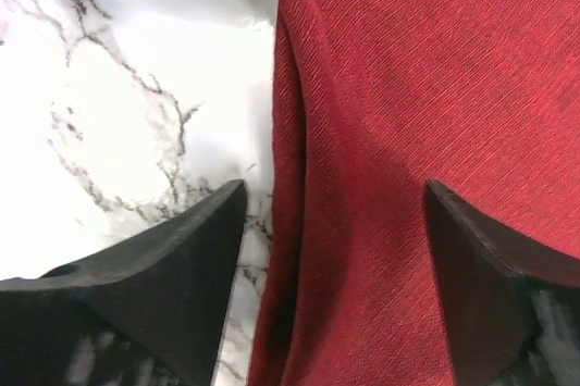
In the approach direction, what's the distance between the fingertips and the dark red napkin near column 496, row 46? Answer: Roughly 2.1 in.
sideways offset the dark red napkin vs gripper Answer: Right 2.5 in.
